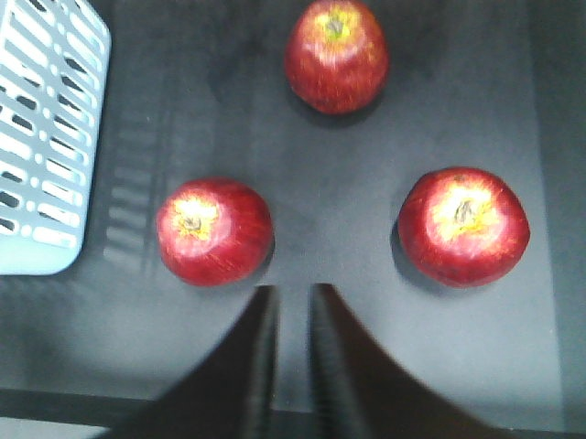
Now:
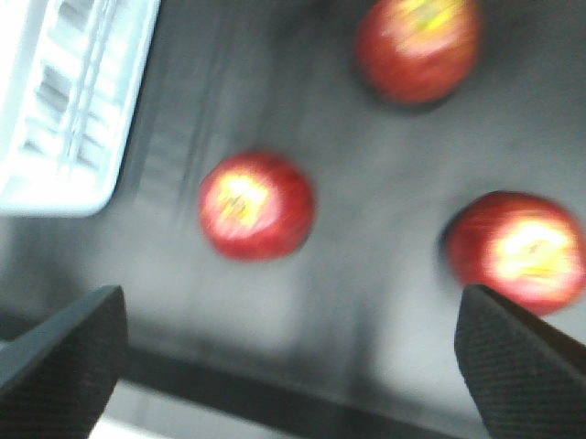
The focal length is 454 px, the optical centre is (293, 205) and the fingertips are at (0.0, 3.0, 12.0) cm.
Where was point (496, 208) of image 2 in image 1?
[428, 182]
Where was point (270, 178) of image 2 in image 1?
[218, 196]
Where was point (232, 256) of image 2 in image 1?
[198, 279]
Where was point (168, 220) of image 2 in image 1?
[138, 265]
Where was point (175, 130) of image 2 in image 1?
[134, 180]
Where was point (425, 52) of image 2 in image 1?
[342, 58]
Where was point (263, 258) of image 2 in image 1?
[228, 276]
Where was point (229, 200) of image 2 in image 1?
[184, 220]
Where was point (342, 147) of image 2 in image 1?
[291, 164]
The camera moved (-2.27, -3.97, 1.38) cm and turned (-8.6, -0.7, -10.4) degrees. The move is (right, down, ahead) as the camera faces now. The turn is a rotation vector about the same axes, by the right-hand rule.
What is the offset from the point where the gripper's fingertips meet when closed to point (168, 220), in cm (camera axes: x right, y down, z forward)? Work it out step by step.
Match in image 1: (138, 265)
Lens distortion: small
With the camera's turn undone = (138, 265) rotated by (8.6, 0.7, 10.4) degrees = (143, 169)
Parallax in y = 169 - 220 = -51 px
Pixels from centre = 169 - 205 = -36 px
Depth = (focal length * move down - pixels from centre * move ahead) / parallax = (454 * (-3.97) - (-36) * 1.38) / (-51) = (-1802.38 - (-49.68)) / (-51) = -1752.7 / (-51) = 34.4 cm
Right of the camera = (x - centre x) * depth / focal length = (168 - 293) * 34.4 / 454 = -9.5 cm
Down from the camera = (y - centre y) * depth / focal length = (220 - 205) * 34.4 / 454 = 1.1 cm
Offset = (right, down, depth) - fingertips = (-9.5, 1.1, 34.4) - (0.0, 3.0, 12.0) = (-9.5, -1.9, 22.4) cm
Would the fingertips close on that exact spot? no
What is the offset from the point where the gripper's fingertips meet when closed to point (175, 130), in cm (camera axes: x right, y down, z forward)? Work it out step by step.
Match in image 1: (134, 180)
Lens distortion: small
With the camera's turn undone = (134, 180) rotated by (8.6, 0.7, 10.4) degrees = (150, 82)
Parallax in y = 82 - 130 = -48 px
Pixels from centre = 82 - 205 = -123 px
Depth = (focal length * move down - pixels from centre * move ahead) / parallax = (454 * (-3.97) - (-123) * 1.38) / (-48) = (-1802.38 - (-169.74)) / (-48) = -1632.64 / (-48) = 34.0 cm
Right of the camera = (x - centre x) * depth / focal length = (175 - 293) * 34.0 / 454 = -8.8 cm
Down from the camera = (y - centre y) * depth / focal length = (130 - 205) * 34.0 / 454 = -5.6 cm
Offset = (right, down, depth) - fingertips = (-8.8, -5.6, 34.0) - (0.0, 3.0, 12.0) = (-8.8, -8.6, 22.0) cm
Would the fingertips close on that exact spot? no
